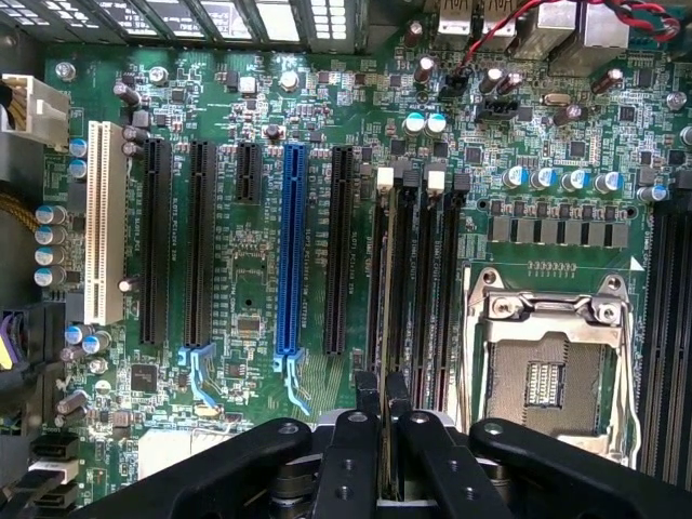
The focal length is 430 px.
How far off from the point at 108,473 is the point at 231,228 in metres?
0.128

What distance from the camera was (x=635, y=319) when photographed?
7.45 inches

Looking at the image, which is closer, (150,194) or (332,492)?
(332,492)

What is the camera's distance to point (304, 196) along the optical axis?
185mm

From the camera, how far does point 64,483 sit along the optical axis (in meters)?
0.188

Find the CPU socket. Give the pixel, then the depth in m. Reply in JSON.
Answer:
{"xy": [546, 369], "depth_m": 0.188}

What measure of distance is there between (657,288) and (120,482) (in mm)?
258

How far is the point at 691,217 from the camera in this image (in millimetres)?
180

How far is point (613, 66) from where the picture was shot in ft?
0.603

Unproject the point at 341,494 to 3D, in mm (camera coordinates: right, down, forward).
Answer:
(-1, 41, 75)

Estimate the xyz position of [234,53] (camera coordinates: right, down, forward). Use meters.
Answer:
(-0.049, -0.093, 0.187)

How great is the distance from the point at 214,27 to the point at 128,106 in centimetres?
5.3

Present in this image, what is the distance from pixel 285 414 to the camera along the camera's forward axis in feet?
0.636

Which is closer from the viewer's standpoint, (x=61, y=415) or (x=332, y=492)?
(x=332, y=492)

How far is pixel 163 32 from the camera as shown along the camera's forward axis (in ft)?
0.585

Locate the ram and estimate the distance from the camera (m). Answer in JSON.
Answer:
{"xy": [386, 325], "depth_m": 0.184}

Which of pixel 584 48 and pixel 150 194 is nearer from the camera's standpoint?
pixel 584 48

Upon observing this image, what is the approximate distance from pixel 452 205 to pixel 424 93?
0.052 meters

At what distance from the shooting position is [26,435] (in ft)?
0.619
